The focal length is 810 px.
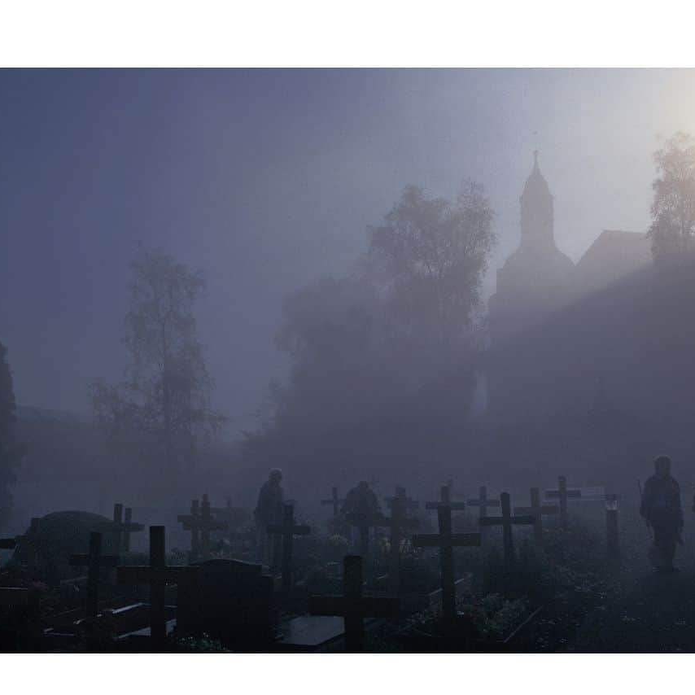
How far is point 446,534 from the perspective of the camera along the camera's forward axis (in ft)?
33.3

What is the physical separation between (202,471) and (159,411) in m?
3.04

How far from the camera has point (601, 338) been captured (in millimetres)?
34044

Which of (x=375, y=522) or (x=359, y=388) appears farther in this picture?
(x=359, y=388)

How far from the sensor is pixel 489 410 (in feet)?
109

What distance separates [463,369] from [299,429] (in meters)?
7.57

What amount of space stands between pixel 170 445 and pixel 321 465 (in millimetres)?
6184

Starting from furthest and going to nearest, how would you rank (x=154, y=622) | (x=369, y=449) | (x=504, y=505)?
(x=369, y=449) → (x=504, y=505) → (x=154, y=622)

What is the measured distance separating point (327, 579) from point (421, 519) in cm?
573

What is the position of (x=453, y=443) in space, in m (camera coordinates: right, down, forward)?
(4.08, 3.68, 30.92)

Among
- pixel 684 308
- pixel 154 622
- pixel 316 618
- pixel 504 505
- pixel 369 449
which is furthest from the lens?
pixel 369 449

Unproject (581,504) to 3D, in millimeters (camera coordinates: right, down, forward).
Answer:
(7866, 5297, 26853)

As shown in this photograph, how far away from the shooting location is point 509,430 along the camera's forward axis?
32324 millimetres

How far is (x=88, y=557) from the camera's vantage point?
11.1 metres

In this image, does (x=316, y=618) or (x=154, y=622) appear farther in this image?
(x=316, y=618)

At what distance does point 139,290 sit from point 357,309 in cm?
921

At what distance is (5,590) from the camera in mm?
9123

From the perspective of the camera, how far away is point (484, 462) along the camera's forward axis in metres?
31.1

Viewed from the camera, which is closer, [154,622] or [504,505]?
[154,622]

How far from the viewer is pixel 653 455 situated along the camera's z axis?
29.1m

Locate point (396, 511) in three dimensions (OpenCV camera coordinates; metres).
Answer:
(0.88, 2.92, 14.36)

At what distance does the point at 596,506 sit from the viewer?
26983mm

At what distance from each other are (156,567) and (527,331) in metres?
28.2
